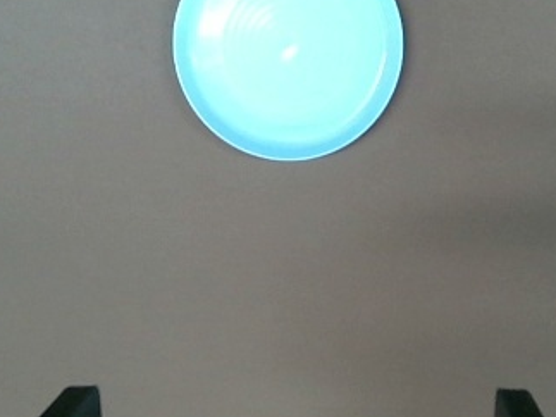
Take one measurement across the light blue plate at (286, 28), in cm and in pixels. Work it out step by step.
True size ≈ 18.5 cm
Opposite edges: (174, 43), (401, 43)
Size in the image = 401 - 174 = 227 px
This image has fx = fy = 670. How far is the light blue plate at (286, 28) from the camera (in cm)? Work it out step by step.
Distance = focal length * true size / size in the image = 670 * 18.5 / 227 = 54.6 cm
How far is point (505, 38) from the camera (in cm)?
55.0
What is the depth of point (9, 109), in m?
0.569
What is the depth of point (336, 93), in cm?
55.5
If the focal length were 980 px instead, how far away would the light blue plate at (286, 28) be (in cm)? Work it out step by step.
Distance = focal length * true size / size in the image = 980 * 18.5 / 227 = 79.9 cm
